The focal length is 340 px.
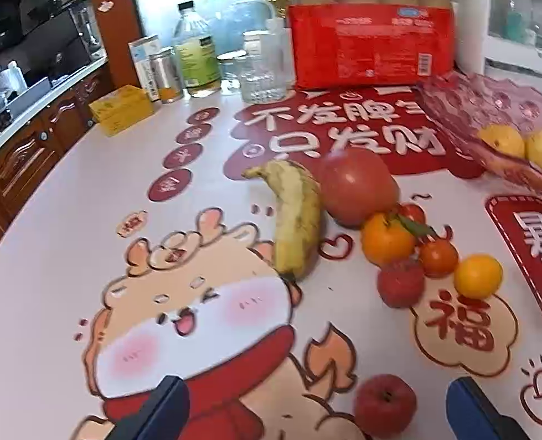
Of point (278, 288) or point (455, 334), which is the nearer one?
point (455, 334)

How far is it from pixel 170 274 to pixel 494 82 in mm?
480

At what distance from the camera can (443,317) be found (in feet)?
0.664

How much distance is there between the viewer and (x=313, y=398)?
179mm

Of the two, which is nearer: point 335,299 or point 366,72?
point 335,299

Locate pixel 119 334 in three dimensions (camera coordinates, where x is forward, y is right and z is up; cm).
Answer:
(24.0, -12.2, -8.4)

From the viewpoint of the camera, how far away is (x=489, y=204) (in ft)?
0.927

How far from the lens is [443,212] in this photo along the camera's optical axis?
0.282 m

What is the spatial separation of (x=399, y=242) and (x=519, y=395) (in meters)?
0.134

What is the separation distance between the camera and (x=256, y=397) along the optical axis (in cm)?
18.5

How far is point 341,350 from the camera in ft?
0.656

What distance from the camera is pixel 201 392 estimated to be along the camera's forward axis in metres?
0.194

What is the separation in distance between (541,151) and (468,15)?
378 millimetres

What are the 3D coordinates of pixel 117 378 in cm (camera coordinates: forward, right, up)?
(21.0, -11.6, -10.8)

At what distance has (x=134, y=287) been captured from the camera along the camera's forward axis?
0.902ft

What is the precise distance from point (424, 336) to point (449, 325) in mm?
21

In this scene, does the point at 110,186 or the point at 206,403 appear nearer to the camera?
the point at 206,403

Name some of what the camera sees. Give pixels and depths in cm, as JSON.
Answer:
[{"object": "small red apple", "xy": [384, 406], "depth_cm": 14.2}, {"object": "table", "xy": [40, 301], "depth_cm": 29.0}]
